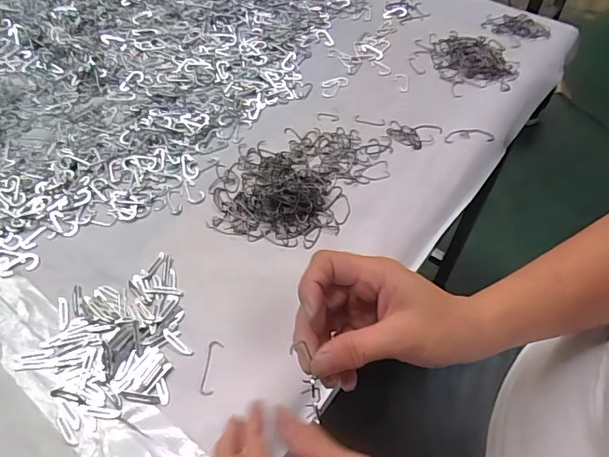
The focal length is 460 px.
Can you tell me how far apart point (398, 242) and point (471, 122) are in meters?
0.208

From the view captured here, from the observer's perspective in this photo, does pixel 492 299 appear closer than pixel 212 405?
Yes

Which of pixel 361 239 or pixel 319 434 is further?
pixel 361 239

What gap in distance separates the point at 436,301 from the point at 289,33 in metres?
0.540

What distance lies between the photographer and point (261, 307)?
17.11 inches

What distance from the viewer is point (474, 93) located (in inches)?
24.20

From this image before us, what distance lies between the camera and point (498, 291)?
30.8cm

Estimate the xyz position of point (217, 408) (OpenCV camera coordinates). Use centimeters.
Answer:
(-7.0, 14.6, 37.5)

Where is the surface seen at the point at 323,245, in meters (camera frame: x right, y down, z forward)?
(0.020, 0.018, 0.474)

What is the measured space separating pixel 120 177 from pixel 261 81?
23.0 cm

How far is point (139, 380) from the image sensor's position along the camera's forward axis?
38.9cm

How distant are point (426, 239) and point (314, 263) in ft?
0.763

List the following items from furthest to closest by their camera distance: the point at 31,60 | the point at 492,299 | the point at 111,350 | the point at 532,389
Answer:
the point at 31,60 → the point at 111,350 → the point at 532,389 → the point at 492,299

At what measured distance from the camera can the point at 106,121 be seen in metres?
0.586

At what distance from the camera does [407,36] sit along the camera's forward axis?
0.699m

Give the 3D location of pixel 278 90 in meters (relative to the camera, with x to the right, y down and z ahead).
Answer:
(-0.035, -0.185, 0.620)

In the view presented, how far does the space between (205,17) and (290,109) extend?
0.240 metres

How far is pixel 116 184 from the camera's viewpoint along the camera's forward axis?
52.1 centimetres

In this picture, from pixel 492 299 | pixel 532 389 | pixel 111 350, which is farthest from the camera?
pixel 111 350

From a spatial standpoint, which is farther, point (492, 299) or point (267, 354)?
point (267, 354)

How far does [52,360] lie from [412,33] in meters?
0.639

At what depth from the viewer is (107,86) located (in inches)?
24.49

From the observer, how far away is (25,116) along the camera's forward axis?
591mm
